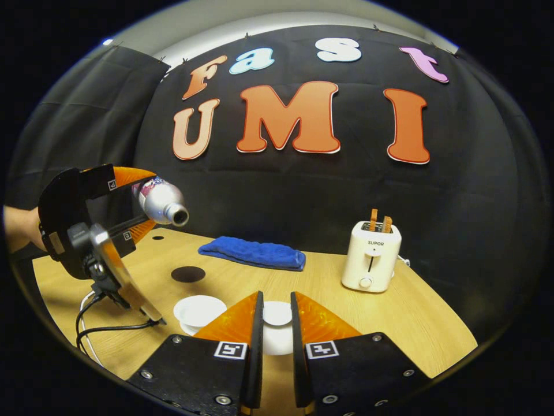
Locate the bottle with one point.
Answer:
(160, 201)

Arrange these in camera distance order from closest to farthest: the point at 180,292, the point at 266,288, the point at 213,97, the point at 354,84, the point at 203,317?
1. the point at 203,317
2. the point at 180,292
3. the point at 266,288
4. the point at 354,84
5. the point at 213,97

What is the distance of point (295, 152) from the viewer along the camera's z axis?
0.58 metres

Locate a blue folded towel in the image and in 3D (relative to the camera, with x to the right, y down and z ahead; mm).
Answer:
(253, 253), at (-72, 162, 552)

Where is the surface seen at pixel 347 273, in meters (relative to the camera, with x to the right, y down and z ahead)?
(0.166, 0.171, 0.383)

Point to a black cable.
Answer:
(101, 329)

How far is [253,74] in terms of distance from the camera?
1.903 feet

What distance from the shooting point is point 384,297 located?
12.50 inches

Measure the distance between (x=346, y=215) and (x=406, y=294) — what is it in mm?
334

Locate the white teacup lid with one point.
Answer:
(276, 315)

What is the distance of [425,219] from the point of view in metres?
0.44

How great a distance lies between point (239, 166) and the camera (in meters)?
0.67

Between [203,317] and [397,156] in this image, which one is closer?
[203,317]

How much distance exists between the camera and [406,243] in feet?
1.60

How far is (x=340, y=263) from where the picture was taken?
1.797 feet

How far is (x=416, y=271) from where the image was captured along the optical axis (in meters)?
0.48

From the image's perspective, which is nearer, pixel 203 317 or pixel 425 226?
pixel 203 317

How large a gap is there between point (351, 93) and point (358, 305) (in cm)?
66.7

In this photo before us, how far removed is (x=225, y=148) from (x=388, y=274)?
0.71 metres

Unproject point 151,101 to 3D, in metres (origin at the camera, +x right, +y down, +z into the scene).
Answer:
(-0.833, -0.820, 0.812)

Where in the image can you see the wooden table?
(411, 323)

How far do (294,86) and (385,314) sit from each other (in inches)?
31.15

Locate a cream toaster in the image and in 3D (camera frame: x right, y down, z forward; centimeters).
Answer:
(371,257), at (20.0, 11.6, 33.7)
